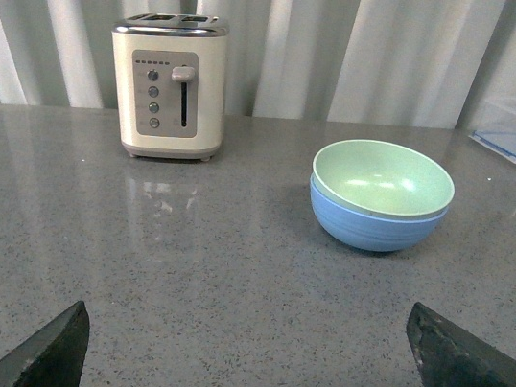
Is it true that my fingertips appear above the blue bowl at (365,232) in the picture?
No.
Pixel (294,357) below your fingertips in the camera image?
Yes.
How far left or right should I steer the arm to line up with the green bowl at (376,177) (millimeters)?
186 mm right.
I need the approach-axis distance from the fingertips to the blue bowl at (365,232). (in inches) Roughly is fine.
About 9 in.
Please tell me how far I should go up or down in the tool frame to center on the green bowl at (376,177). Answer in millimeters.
93 mm down.
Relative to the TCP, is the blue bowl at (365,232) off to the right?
Yes.
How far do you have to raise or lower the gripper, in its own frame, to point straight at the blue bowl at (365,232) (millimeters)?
104 mm down.
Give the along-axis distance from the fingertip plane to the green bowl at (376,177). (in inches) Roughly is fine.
About 13 in.
